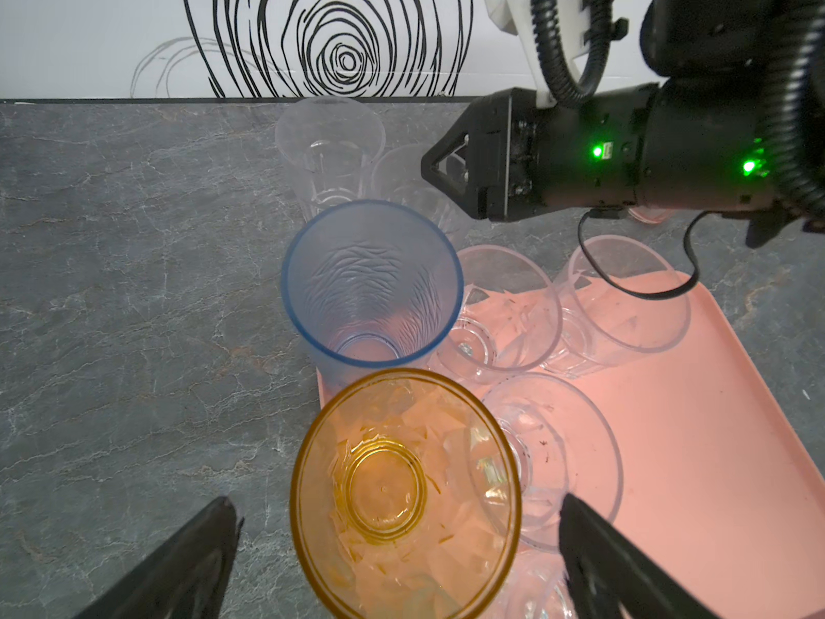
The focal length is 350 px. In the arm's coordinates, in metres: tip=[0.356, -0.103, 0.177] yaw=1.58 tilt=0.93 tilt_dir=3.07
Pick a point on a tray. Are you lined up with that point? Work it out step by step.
Tray: at (733, 514)
Going straight down, the gripper lands at: (369, 506)
Gap right in the image ≈ 0.283 m
Gap up in the image ≈ -0.007 m
Image right, in the arm's axes = (cos(yaw), sin(yaw)) = (cos(1.58), sin(1.58)) = (-0.009, 1.000)
Image up, in the arm's axes = (-sin(yaw), cos(yaw)) = (-1.000, -0.009)
Move = gap right * image right + gap up * image up = 0.283 * (-0.009, 1.000) + (-0.007) * (-1.000, -0.009) = (0.004, 0.283) m
New position = tip + move = (0.356, -0.103) + (0.004, 0.283) = (0.360, 0.180) m
Distance to move = sqrt(0.004^2 + 0.283^2) = 0.283 m
Lined up (within 0.02 m)? 0.283 >= 0.02, so no
